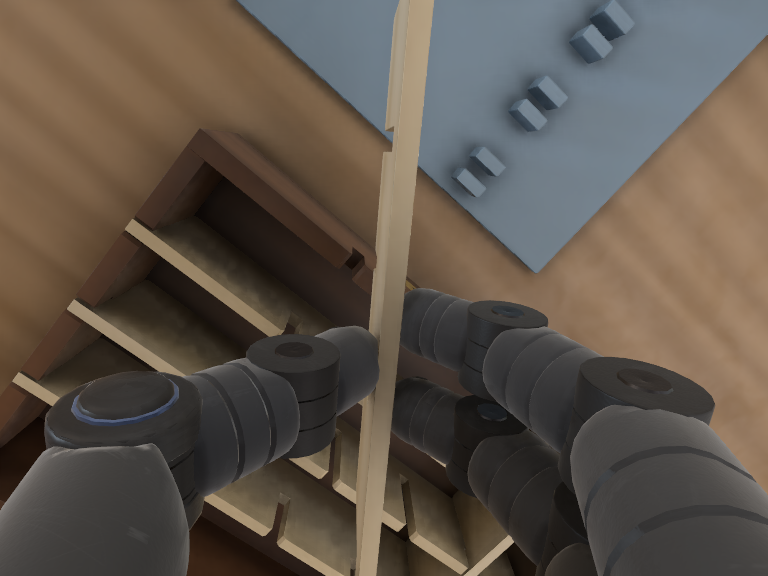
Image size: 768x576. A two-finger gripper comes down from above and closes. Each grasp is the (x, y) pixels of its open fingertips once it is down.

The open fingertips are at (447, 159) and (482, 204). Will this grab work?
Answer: Yes

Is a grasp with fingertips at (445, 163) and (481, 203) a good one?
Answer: Yes

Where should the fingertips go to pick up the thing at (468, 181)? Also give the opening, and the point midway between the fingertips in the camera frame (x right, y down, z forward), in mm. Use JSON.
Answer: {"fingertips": [[439, 149], [491, 213]], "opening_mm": 45, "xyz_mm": [44, -57, 253]}

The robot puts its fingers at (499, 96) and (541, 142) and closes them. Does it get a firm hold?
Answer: Yes

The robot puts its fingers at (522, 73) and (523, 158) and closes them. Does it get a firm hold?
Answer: No

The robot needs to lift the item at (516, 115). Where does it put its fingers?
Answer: [[497, 85], [547, 147]]

